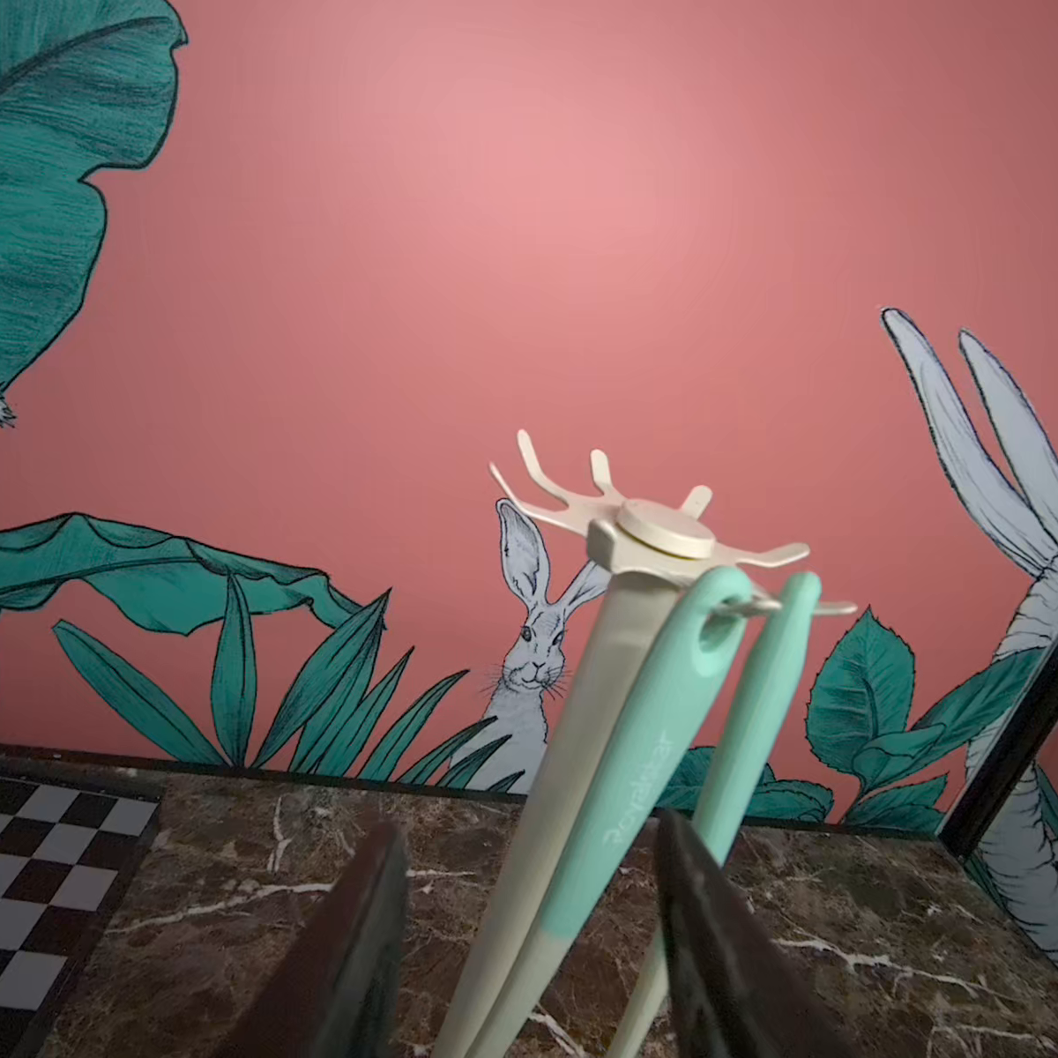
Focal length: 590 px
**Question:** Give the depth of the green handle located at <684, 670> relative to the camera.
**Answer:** Close to 0.13 metres.

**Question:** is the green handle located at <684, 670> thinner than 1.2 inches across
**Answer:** Yes.

